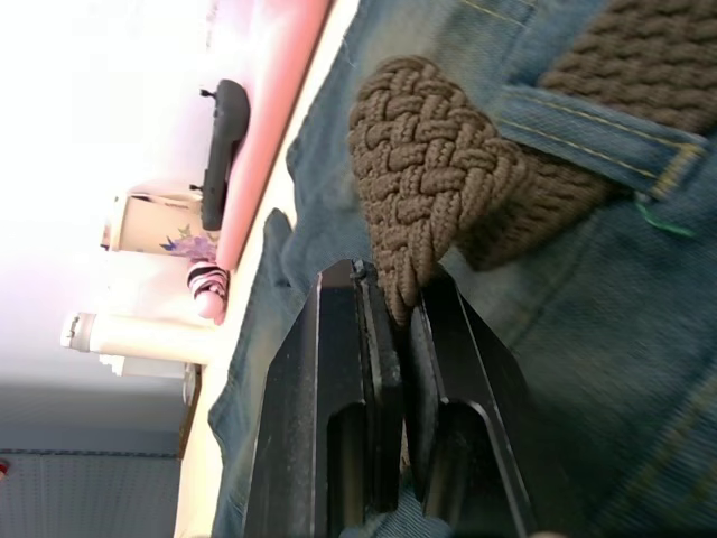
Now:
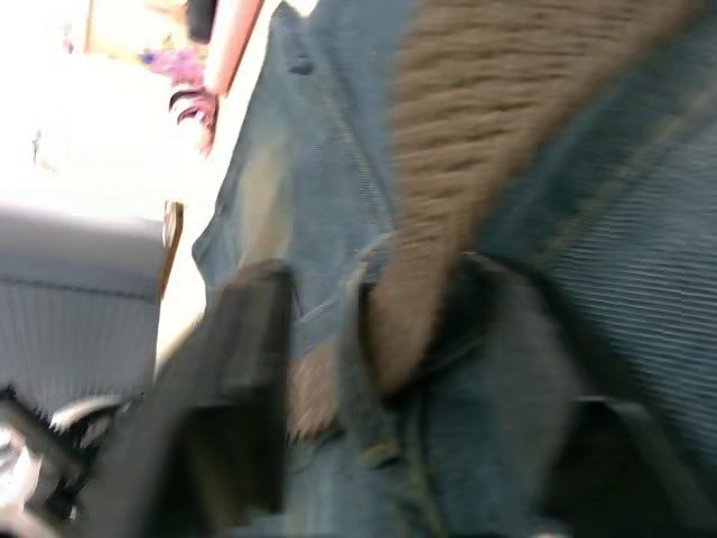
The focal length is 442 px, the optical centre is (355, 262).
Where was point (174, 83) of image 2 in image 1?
[191, 262]
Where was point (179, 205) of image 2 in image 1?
[198, 365]
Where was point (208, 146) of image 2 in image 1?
[222, 313]
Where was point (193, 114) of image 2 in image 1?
[208, 288]
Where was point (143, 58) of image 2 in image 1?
[166, 247]
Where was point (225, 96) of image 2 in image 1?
[235, 272]
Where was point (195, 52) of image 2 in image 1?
[209, 236]
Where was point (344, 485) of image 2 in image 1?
out of view
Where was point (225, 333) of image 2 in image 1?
on the gripper
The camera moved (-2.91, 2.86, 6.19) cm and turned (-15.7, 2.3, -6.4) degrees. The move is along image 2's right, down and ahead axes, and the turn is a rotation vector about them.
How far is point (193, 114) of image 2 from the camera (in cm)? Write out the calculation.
Match in image 1: (208, 288)
Lens distortion: small
Without the rotation = (208, 288) rotated by (15.7, -2.3, 6.4) degrees = (189, 147)
Disparity in y = 147 - 114 = 33 px
Pixels from centre = 147 - 262 = -115 px
Depth = (focal length * move down - pixels from centre * move ahead) / disparity = (442 * 2.86 - (-115) * 6.19) / 33 = (1264.12 - (-711.85)) / 33 = 1975.97 / 33 = 59.9 cm
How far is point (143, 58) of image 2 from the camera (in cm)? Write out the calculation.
Match in image 1: (166, 247)
Lens distortion: small
Without the rotation = (166, 247) rotated by (15.7, -2.3, 6.4) degrees = (143, 96)
Disparity in y = 96 - 58 = 38 px
Pixels from centre = 96 - 262 = -166 px
Depth = (focal length * move down - pixels from centre * move ahead) / disparity = (442 * 2.86 - (-166) * 6.19) / 38 = (1264.12 - (-1027.54)) / 38 = 2291.66 / 38 = 60.3 cm
